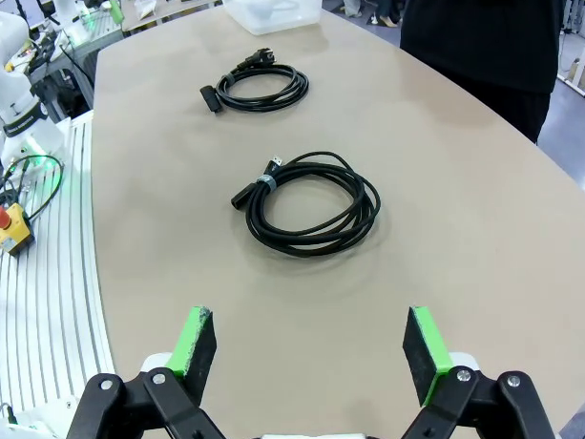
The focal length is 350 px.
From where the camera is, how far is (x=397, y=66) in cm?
56.2

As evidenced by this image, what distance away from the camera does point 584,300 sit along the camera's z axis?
0.27m

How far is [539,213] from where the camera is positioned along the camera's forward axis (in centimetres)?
34.1

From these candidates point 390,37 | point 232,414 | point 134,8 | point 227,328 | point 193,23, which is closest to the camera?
point 232,414

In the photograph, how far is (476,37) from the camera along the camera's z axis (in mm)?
527

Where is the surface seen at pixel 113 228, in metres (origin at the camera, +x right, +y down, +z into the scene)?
(-0.220, 0.010, 0.385)

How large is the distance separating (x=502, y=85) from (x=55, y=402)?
94.0 centimetres

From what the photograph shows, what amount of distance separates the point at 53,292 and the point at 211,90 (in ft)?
1.46

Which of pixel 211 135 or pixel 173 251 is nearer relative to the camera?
pixel 173 251

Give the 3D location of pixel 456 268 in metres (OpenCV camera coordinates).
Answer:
(0.162, 0.048, 0.312)

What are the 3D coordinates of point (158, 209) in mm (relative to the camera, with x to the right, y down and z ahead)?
(-161, -13, 396)

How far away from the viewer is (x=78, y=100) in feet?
6.59

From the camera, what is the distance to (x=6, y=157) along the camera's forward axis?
0.67m

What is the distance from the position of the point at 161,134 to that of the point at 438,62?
556 mm

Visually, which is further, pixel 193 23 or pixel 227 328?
pixel 193 23

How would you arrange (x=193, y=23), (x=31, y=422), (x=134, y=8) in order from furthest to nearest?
1. (x=134, y=8)
2. (x=193, y=23)
3. (x=31, y=422)

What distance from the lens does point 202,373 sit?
111mm

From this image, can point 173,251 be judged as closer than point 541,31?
Yes

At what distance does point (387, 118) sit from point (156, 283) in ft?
1.21

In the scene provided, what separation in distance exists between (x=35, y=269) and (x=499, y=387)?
2.405 ft

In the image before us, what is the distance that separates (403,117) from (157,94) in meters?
0.43

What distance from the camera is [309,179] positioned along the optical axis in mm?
402

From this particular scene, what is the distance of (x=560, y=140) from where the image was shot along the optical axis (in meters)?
1.72
